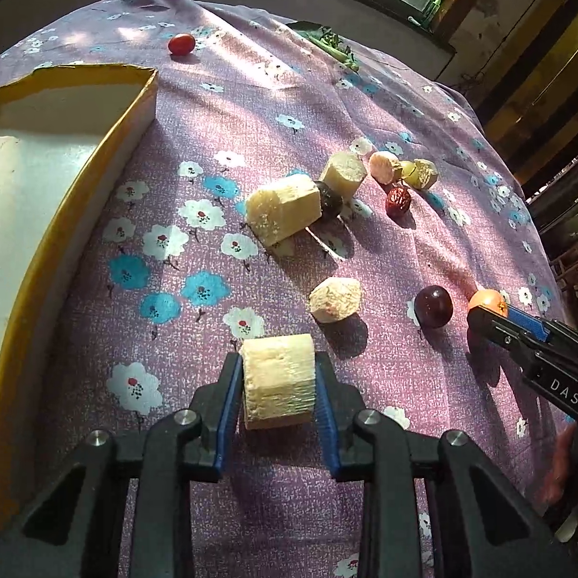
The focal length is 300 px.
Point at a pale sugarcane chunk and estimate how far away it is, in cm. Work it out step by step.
Pixel: (278, 382)
Edges: (243, 384), (315, 379)
Span in the image = √((315 − 243)² + (384 − 379)²) = 72 px
True span ≈ 2.6 cm
Distance from the camera = focal length × true span / span in the image = 300 × 2.6 / 72 = 10.8 cm
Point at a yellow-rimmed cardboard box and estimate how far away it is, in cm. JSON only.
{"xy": [55, 224], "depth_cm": 8.8}
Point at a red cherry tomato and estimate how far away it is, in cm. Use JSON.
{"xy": [180, 44], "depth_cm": 23.9}
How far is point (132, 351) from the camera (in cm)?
12.3
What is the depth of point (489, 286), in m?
0.230
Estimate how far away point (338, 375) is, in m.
0.150
